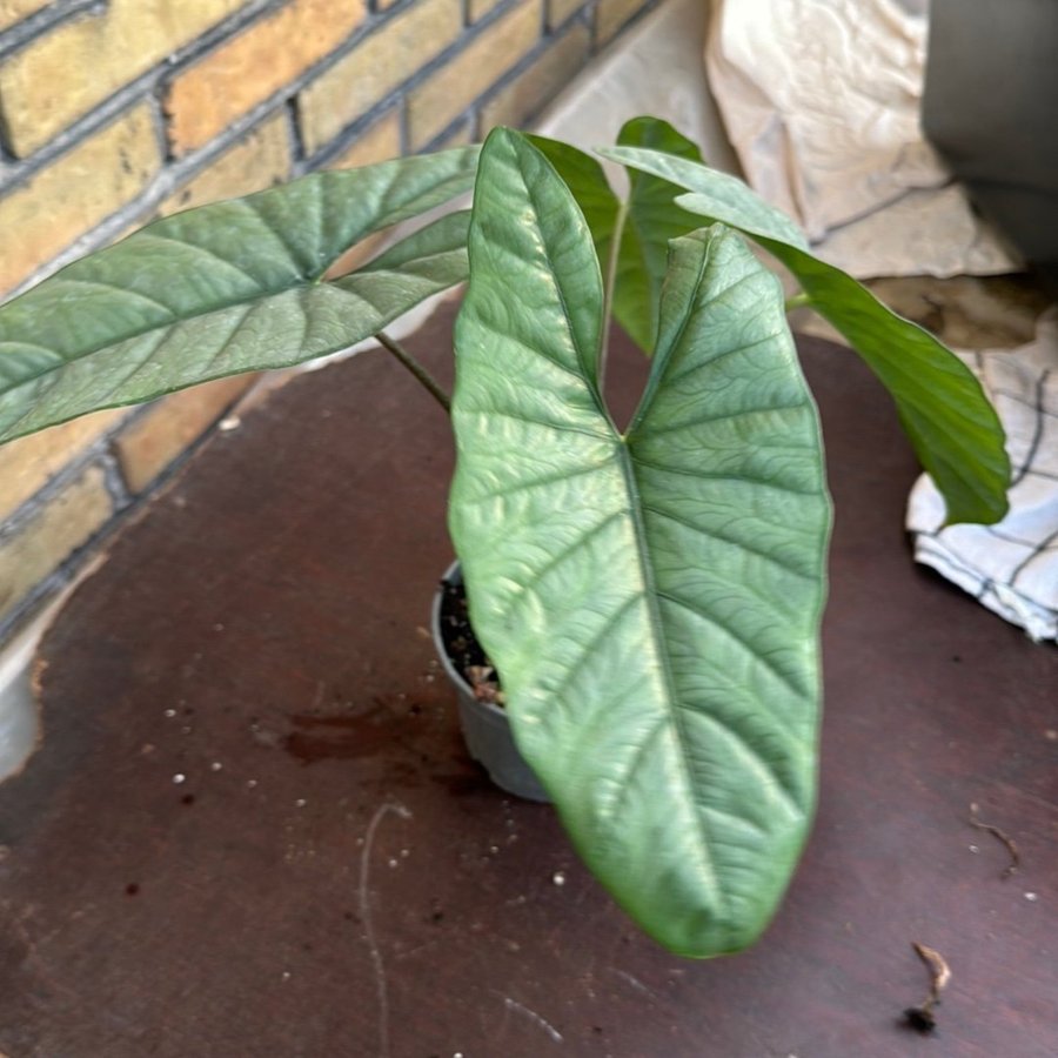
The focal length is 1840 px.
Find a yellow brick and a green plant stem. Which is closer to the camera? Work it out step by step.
Yellow brick: at (173, 428), depth ≈ 112.1 cm
Green plant stem: at (609, 288), depth ≈ 92.4 cm
Compare the depths: 92.4 < 112.1
Closer to the camera: green plant stem
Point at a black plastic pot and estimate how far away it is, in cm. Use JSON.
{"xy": [484, 720], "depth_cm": 89.1}
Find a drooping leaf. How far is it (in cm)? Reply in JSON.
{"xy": [644, 558], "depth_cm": 70.8}
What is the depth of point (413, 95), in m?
1.231
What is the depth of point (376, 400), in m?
1.165
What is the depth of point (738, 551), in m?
0.702
